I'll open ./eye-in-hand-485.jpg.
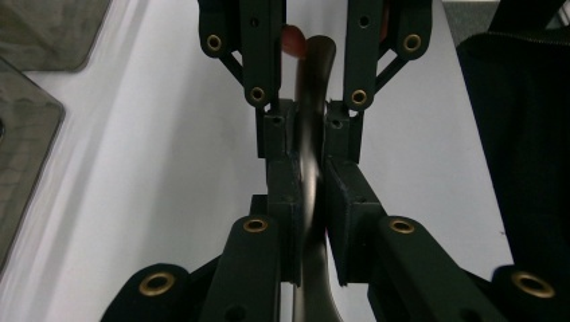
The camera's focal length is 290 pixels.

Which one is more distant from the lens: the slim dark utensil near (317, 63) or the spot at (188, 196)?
spot at (188, 196)
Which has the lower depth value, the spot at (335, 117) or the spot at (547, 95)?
spot at (335, 117)
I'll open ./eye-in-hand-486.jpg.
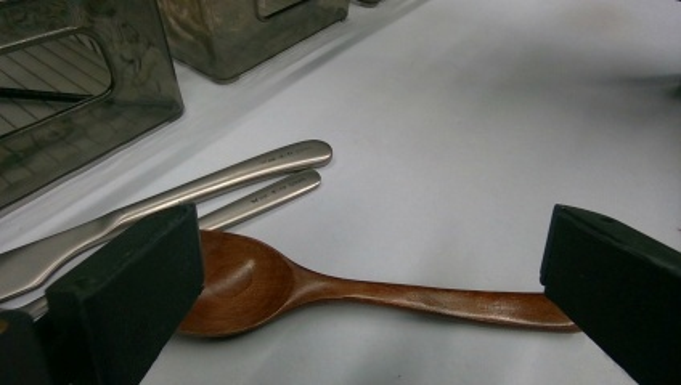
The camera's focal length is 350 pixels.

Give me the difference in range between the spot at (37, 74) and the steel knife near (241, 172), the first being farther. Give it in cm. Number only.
4.0
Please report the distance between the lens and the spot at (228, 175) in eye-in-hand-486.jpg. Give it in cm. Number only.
17.3
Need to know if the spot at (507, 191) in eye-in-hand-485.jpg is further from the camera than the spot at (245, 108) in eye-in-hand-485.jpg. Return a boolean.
true
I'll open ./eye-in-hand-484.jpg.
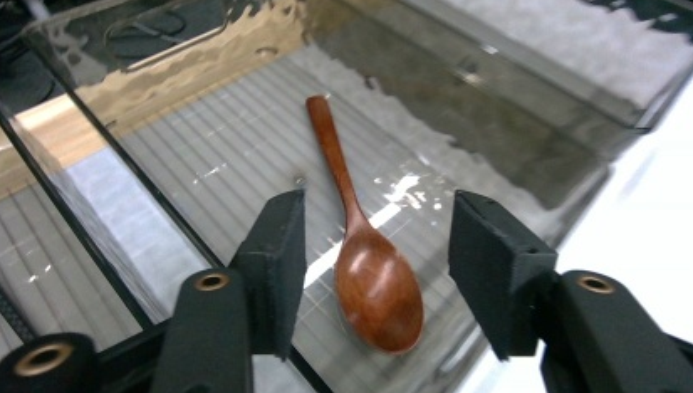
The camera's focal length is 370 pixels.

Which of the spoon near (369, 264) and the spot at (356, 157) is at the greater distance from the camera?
spot at (356, 157)
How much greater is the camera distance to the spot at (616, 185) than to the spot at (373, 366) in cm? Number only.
7.1
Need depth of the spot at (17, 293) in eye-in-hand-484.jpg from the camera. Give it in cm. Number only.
19.5
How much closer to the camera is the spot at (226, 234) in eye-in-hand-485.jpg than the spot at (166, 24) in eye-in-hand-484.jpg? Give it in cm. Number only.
9.7
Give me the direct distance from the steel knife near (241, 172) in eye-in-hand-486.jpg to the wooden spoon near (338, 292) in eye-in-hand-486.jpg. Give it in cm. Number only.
8.1
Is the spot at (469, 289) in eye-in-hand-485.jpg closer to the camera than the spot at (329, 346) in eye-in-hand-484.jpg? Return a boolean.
true
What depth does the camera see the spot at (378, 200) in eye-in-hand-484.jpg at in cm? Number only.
23.5
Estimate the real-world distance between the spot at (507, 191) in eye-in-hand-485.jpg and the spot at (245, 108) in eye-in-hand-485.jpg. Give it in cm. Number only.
21.9
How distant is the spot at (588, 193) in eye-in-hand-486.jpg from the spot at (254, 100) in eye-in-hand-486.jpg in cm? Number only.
20.8
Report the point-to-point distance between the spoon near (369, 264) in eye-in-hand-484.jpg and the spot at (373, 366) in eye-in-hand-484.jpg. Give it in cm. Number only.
5.0
